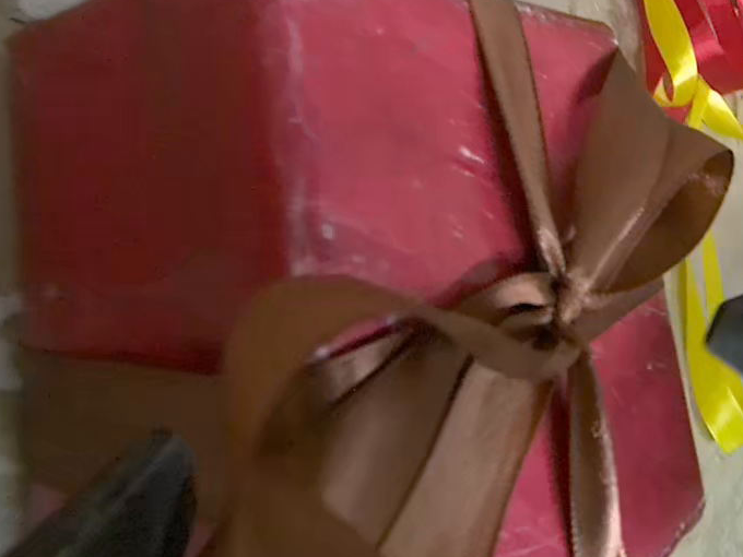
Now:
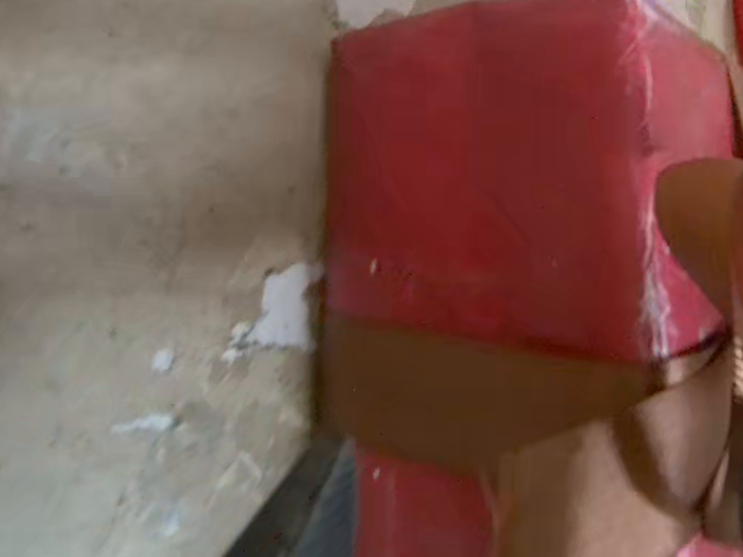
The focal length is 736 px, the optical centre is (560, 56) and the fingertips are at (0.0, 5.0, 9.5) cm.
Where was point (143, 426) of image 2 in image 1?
out of view
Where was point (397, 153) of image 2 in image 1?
[69, 162]
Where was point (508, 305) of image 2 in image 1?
[184, 322]
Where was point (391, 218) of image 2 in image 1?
[70, 238]
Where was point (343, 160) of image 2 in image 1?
[25, 176]
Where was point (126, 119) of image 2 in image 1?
out of view
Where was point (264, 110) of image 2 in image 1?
out of view
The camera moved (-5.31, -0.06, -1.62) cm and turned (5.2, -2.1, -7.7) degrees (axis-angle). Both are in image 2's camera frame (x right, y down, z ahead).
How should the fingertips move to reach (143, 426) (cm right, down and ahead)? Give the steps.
In image 1: out of view, so can't triangulate
Depth by eye ≈ 12.1 cm
Right of the camera ≈ -6.9 cm
Down from the camera ≈ 5.7 cm
Offset = (right, down, depth) − fingertips = (-6.9, 5.7, 12.1) − (0.0, 5.0, 9.5) = (-6.9, 0.7, 2.6) cm
Is that point where the fingertips would close? no
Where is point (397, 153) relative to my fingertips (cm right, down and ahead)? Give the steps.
In image 1: (69, 162)
Lens distortion: small
Without the rotation = (69, 162) rotated by (-5.2, 2.1, 7.7) degrees = (87, 163)
Parallax in x = 87 − 397 = -310 px
Pixels from centre = 87 − 560 = -473 px
Depth = (focal length × move right − pixels from centre × move ahead) / parallax = (736 × (-5.31) − (-473) × (-1.62)) / (-310) = (-3908.16 − 766.26) / (-310) = -4674.42 / (-310) = 15.1 cm
Right of the camera = (x − centre x) × depth / focal length = (397 − 560) × 15.1 / 736 = -3.3 cm
Down from the camera = (y − centre y) × depth / focal length = (153 − 56) × 15.1 / 736 = 2.0 cm
Offset = (right, down, depth) − fingertips = (-3.3, 2.0, 15.1) − (0.0, 5.0, 9.5) = (-3.3, -3.0, 5.6) cm
Is that point where the fingertips would close? no
